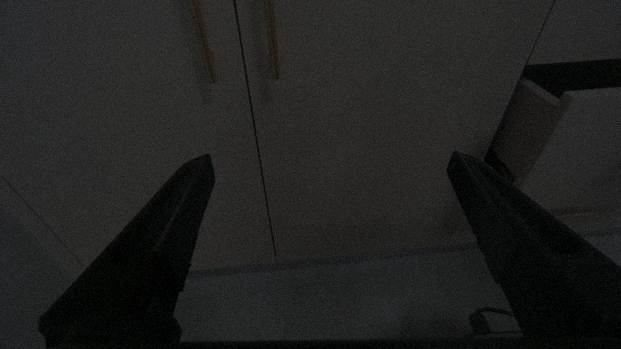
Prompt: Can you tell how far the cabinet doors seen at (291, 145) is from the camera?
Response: It's about 47.7 centimetres away.

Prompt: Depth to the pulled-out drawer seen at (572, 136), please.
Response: Looks like 41.8 centimetres.

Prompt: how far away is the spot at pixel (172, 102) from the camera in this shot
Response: Roughly 40.5 centimetres from the viewpoint.

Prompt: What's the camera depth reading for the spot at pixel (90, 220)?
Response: Its depth is about 54.1 centimetres.

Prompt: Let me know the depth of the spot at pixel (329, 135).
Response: Looks like 47.3 centimetres.

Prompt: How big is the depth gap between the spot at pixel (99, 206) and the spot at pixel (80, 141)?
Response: Estimated 8.9 centimetres.

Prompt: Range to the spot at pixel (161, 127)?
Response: That's 42.9 centimetres.

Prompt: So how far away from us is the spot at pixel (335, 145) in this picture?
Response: It's 48.8 centimetres away.

